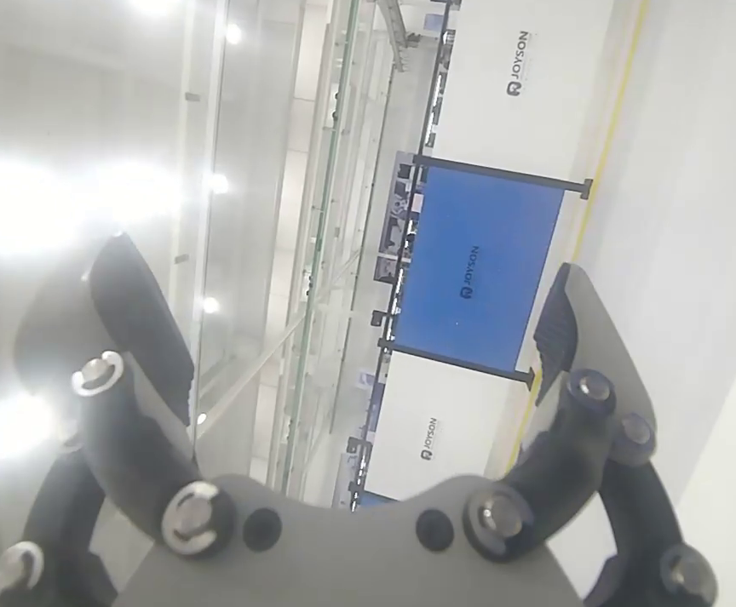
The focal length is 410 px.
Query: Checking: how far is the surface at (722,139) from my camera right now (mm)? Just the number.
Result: 1496
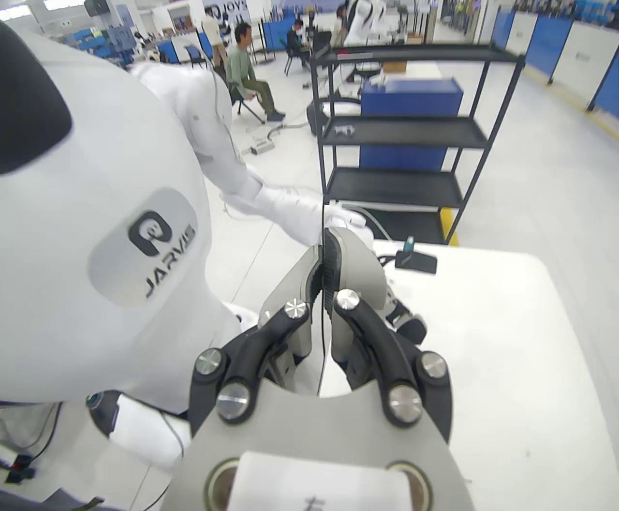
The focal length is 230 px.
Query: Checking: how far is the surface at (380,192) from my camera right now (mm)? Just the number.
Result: 1447
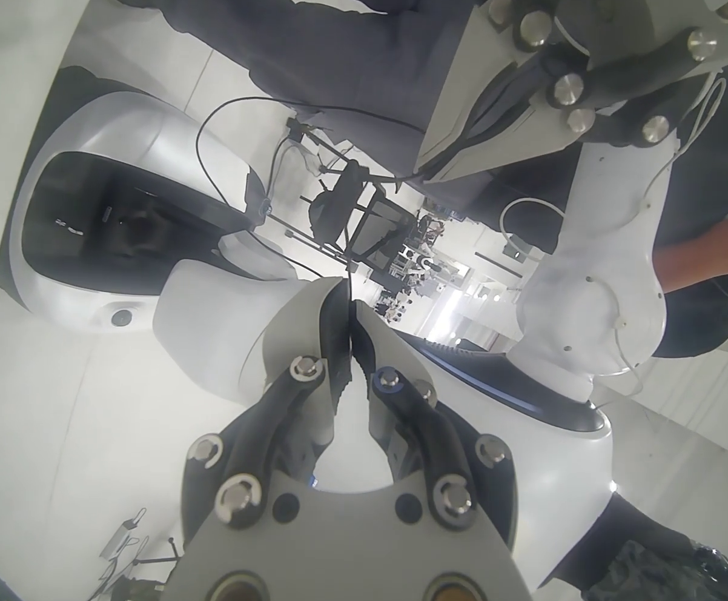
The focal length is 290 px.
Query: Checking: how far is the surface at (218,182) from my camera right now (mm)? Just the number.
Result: 759
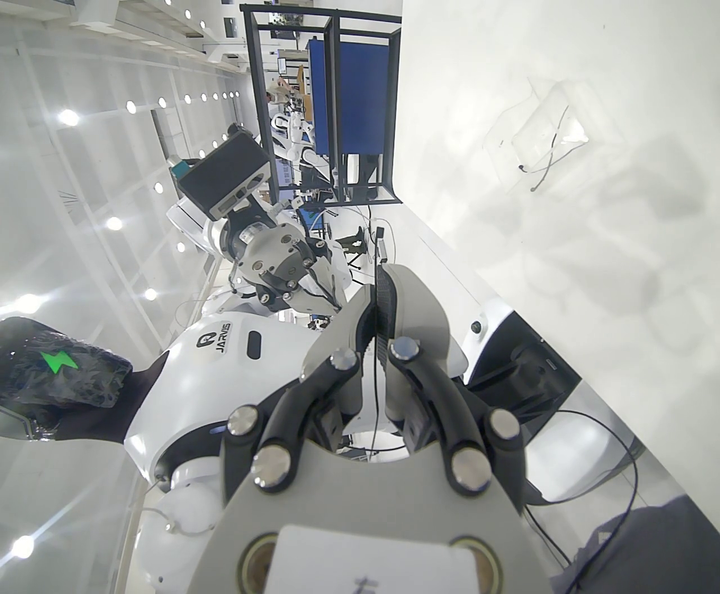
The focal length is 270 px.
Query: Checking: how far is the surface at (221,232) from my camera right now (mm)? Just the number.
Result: 290
